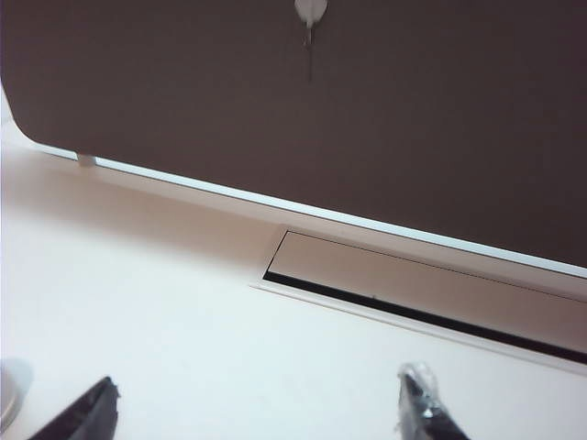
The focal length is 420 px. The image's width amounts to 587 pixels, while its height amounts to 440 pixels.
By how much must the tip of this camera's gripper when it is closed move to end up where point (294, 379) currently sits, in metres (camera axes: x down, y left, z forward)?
(0.104, -0.005, 0.271)

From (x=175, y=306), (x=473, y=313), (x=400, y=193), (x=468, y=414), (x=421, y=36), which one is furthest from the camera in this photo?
(x=400, y=193)

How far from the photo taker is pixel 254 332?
403mm

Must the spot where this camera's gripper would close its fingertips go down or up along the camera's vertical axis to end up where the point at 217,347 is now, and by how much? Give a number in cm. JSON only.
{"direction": "down", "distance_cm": 8.2}

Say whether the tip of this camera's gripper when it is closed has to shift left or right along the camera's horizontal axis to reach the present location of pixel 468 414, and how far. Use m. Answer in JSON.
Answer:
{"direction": "right", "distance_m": 0.153}

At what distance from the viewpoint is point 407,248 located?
0.52 metres

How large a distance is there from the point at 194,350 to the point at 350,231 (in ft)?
0.82

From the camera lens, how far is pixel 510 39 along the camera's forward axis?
36.5 centimetres

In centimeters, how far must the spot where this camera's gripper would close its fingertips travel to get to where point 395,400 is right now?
30.4

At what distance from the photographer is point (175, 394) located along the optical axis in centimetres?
34.7

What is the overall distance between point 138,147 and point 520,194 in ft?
1.53

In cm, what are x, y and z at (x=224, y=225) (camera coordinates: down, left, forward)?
(0.8, 9.5, 53.1)

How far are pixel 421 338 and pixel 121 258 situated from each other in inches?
13.05

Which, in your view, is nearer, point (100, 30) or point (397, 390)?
point (397, 390)

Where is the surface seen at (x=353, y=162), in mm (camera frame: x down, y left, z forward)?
(-65, -63, 483)

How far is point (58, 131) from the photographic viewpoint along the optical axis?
1.879 ft

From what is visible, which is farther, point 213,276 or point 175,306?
point 213,276

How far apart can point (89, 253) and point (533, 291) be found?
50.7 cm

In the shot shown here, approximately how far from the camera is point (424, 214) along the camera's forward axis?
50.0 centimetres

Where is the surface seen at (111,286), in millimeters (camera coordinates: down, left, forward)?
(70, 194, 433)

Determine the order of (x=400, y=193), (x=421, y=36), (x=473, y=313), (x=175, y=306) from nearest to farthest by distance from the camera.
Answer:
(x=421, y=36) < (x=175, y=306) < (x=473, y=313) < (x=400, y=193)

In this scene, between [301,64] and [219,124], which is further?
[219,124]

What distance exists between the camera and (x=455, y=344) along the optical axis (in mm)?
414

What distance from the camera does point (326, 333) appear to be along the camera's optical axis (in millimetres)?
410

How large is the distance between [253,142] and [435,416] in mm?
448

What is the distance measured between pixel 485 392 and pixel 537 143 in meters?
0.24

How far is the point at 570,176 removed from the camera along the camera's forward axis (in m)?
0.42
